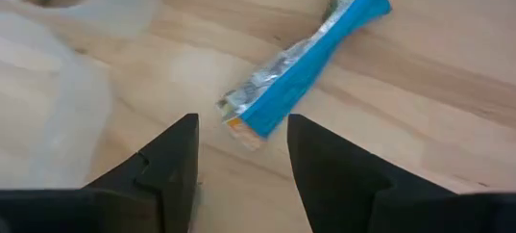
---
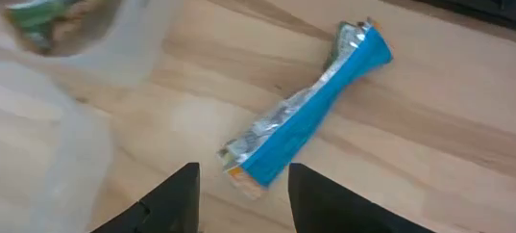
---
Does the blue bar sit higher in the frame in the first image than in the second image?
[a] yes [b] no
a
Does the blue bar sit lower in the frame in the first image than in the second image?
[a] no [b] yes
a
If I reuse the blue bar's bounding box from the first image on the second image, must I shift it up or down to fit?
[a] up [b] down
b
